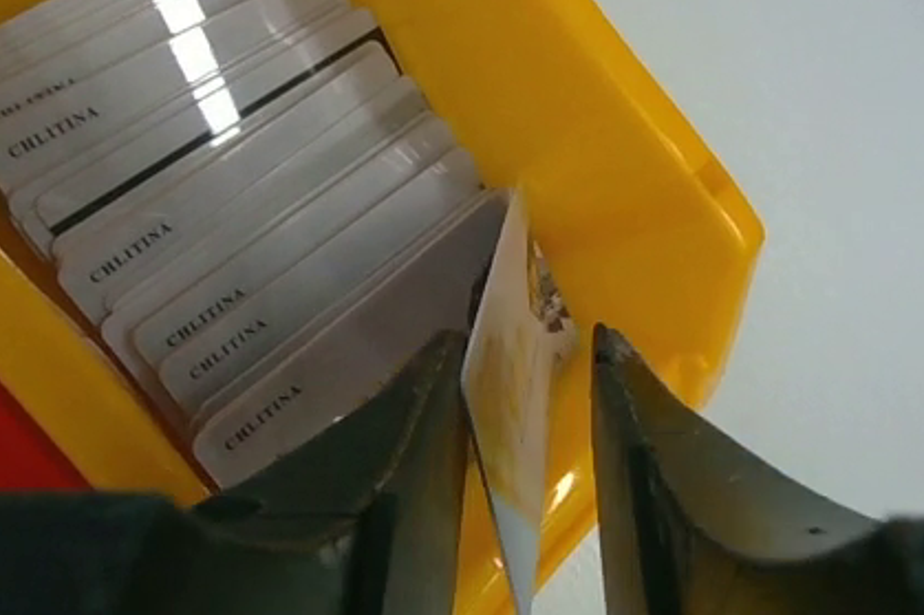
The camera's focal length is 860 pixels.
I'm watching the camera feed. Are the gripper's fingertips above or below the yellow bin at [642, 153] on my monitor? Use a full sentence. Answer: The gripper's fingertips appear below the yellow bin at [642, 153] in the image.
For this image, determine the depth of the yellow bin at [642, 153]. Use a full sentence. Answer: From the viewpoint of this photo, the yellow bin at [642, 153] is 0.175 metres away.
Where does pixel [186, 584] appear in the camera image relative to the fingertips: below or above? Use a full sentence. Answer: Pixel [186, 584] appears below the fingertips in the camera image.
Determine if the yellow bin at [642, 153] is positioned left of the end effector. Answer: No
